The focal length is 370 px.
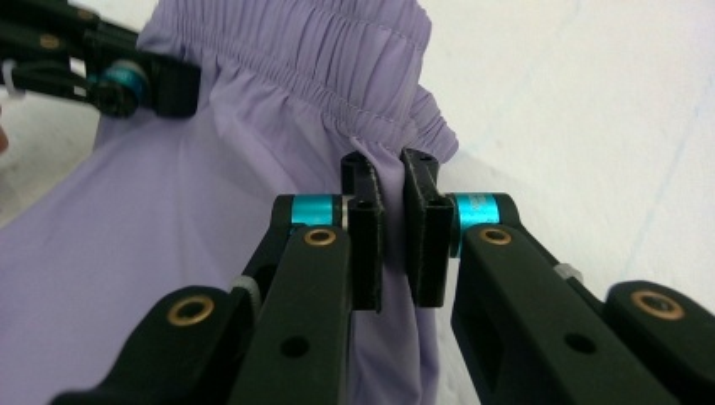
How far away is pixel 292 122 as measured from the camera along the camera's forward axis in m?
0.131

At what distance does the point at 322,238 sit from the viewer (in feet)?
0.254

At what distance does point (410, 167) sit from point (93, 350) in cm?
13.9

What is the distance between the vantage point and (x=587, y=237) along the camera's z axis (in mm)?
136

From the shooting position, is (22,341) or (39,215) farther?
(39,215)

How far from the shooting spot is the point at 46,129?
21.9cm

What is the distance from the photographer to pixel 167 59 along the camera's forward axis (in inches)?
5.27

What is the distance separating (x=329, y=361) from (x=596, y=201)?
138 millimetres

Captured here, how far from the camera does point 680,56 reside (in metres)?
0.176

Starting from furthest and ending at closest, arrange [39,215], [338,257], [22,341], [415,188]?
[39,215], [22,341], [415,188], [338,257]

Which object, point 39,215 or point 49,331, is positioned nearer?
point 49,331

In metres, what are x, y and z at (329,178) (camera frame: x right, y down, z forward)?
(-0.009, -0.008, 0.124)

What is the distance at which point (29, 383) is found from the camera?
134 millimetres

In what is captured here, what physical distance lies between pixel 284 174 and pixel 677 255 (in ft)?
0.464

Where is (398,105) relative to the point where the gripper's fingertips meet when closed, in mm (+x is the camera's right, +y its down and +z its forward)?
(5, -38, 7)

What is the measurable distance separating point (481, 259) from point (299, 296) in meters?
0.034

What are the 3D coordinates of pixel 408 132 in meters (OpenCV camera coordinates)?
(0.018, -0.024, 0.125)

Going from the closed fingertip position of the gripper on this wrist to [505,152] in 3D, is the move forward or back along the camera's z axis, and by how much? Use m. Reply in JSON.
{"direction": "forward", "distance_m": 0.049}

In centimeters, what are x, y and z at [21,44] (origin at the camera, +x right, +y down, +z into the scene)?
(-11.4, -5.3, 12.4)

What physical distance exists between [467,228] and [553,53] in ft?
0.522

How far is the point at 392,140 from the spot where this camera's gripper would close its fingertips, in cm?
2.7

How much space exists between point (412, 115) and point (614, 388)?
10.6 cm

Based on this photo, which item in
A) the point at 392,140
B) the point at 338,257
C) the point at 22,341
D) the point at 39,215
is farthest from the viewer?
the point at 39,215

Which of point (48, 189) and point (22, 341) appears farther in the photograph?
point (48, 189)

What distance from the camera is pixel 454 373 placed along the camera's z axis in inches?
4.26

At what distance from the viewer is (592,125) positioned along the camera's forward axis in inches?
6.36

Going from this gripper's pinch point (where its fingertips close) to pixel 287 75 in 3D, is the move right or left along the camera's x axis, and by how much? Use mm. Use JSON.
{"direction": "left", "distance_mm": 34}
